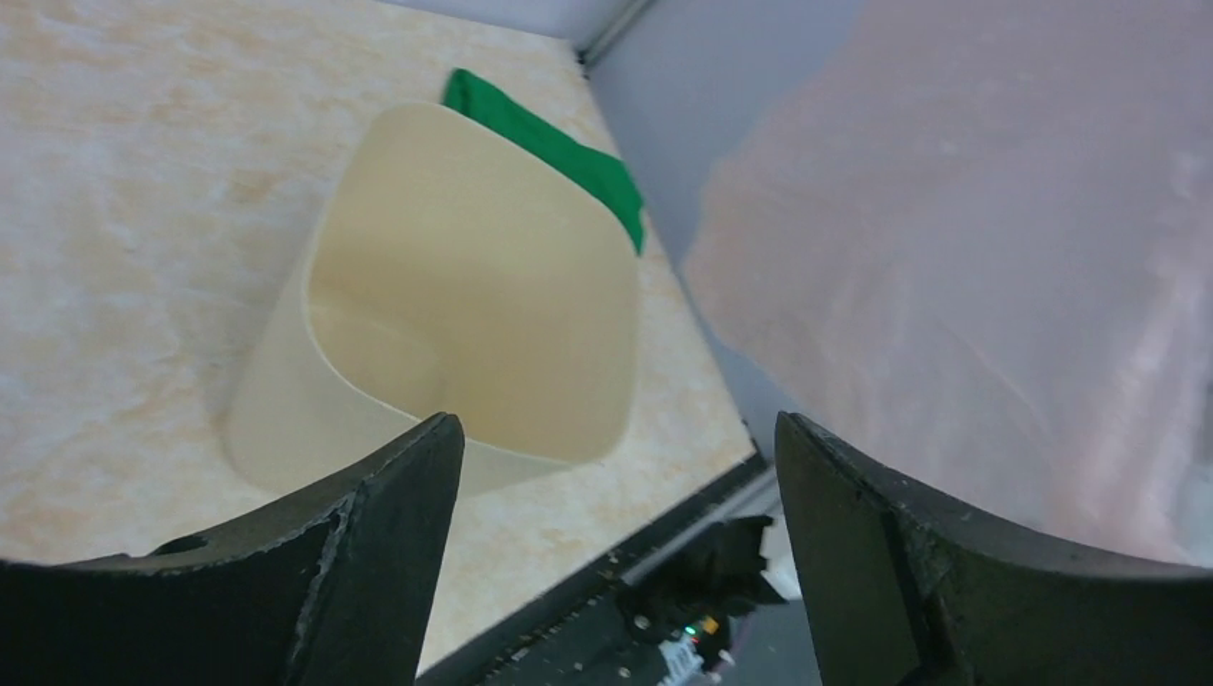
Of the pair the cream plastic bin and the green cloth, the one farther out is the green cloth.
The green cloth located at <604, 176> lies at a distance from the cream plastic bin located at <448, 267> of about 40.1 cm.
